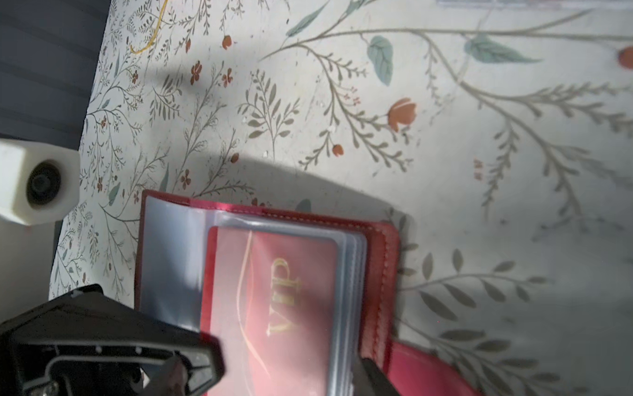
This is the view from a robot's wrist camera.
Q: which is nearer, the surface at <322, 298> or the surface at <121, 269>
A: surface at <322, 298>
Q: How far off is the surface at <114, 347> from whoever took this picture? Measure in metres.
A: 0.117
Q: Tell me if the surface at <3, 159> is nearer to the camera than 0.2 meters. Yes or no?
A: Yes
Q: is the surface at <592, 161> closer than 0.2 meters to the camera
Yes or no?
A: Yes
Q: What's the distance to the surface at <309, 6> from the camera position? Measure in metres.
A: 0.169
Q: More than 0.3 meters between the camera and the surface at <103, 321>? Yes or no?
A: No
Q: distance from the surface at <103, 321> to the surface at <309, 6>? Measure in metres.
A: 0.175
